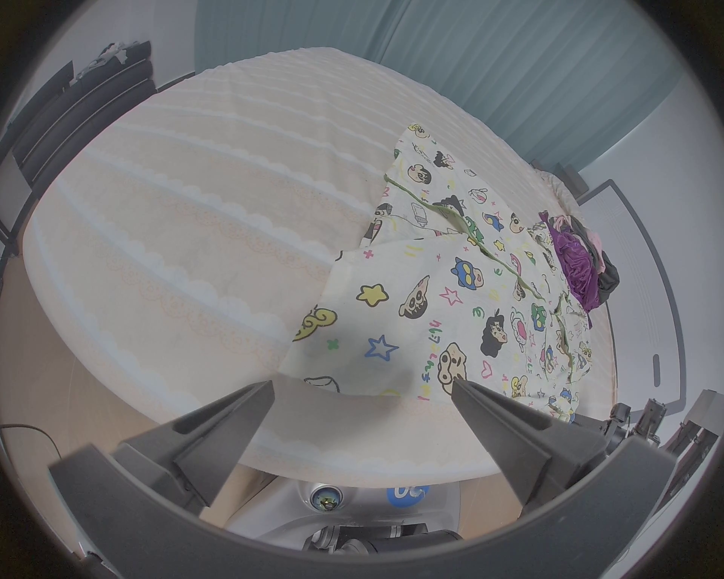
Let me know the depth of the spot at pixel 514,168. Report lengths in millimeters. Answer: 585 mm.
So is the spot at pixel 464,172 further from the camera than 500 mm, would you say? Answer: No.
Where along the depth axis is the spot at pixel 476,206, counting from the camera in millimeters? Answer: 292 mm.
